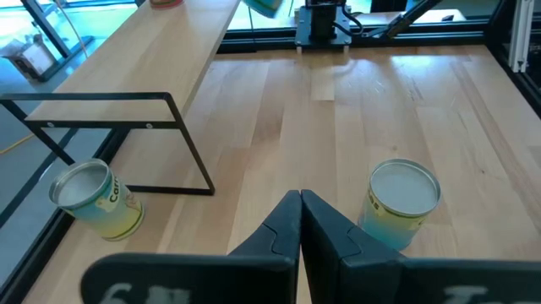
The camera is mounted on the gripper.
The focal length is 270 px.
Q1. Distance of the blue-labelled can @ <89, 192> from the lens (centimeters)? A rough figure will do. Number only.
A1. 32

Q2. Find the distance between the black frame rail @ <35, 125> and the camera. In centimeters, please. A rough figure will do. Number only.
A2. 33

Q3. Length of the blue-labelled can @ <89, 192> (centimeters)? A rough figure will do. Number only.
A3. 11

